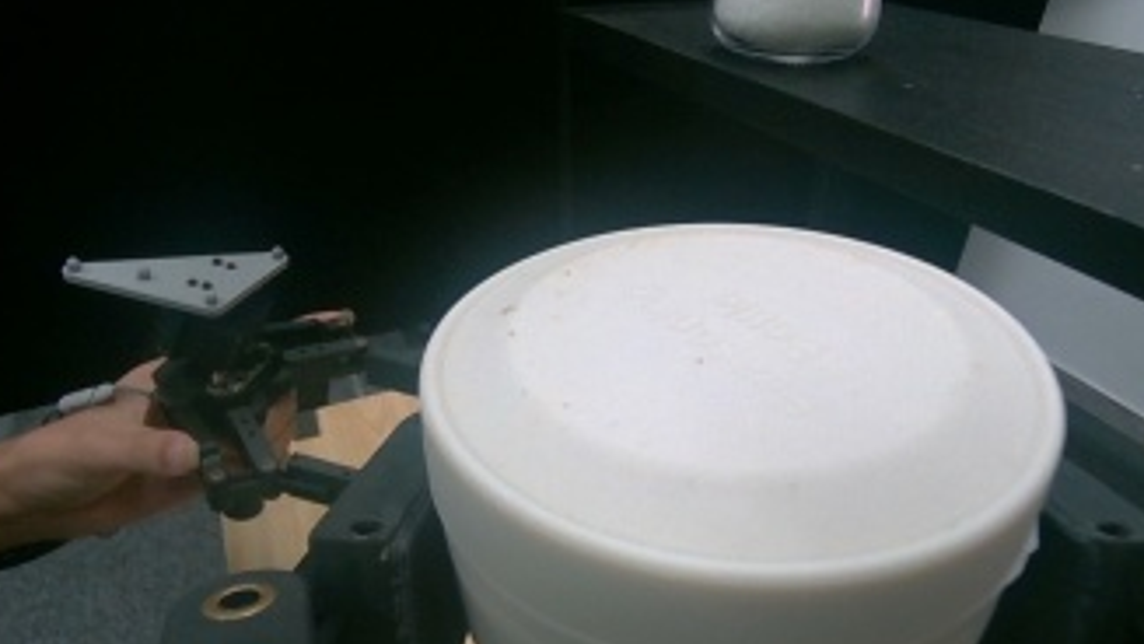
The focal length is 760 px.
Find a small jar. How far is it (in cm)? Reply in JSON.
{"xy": [788, 22], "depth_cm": 28.4}
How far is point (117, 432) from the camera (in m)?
0.374
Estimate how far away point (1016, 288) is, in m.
1.678
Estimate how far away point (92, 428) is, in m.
0.380
